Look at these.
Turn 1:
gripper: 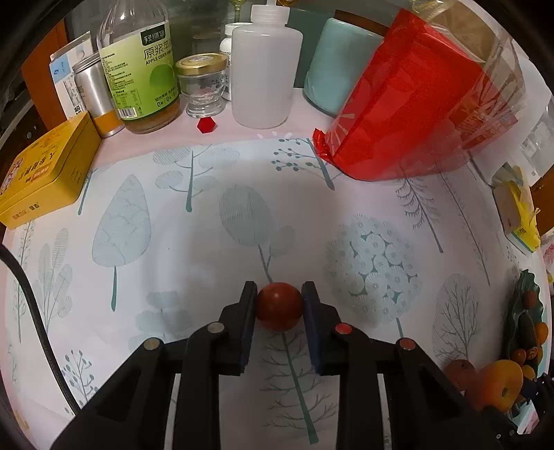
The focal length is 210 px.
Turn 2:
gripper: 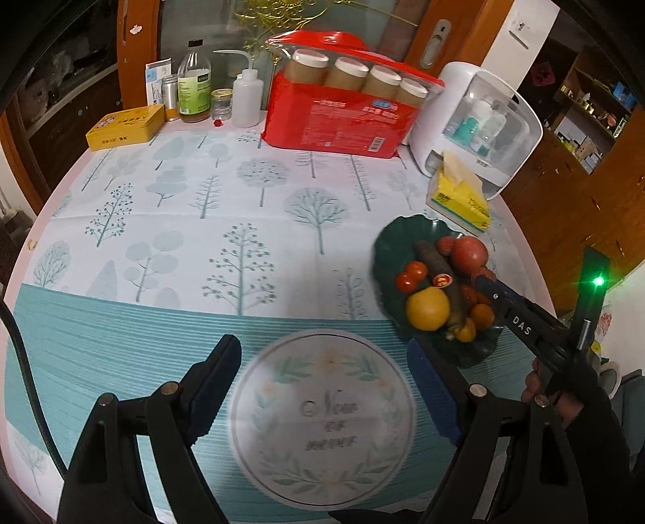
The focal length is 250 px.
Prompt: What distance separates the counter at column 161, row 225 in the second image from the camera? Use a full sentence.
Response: Measured from the camera, the counter at column 161, row 225 in the second image is 28.4 centimeters away.

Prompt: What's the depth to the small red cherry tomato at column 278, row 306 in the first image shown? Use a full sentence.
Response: From where the picture was taken, the small red cherry tomato at column 278, row 306 in the first image shown is about 10.1 centimeters away.

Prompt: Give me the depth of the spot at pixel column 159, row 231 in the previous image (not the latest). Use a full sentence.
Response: The camera sees the spot at pixel column 159, row 231 in the previous image (not the latest) at a depth of 13.9 centimeters.

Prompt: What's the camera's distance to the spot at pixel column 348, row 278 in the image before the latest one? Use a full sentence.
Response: The scene depth at the spot at pixel column 348, row 278 in the image before the latest one is 14.1 centimeters.

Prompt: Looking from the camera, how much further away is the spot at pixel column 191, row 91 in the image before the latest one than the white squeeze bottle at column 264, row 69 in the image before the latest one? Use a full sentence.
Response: The spot at pixel column 191, row 91 in the image before the latest one is more remote from the camera than the white squeeze bottle at column 264, row 69 in the image before the latest one by 3.2 centimeters.

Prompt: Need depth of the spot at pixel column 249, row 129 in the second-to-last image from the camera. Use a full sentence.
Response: The z-distance from the camera to the spot at pixel column 249, row 129 in the second-to-last image is 19.6 centimeters.

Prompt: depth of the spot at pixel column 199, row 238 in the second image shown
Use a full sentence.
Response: The distance between the camera and the spot at pixel column 199, row 238 in the second image shown comes out to 28.9 centimeters.

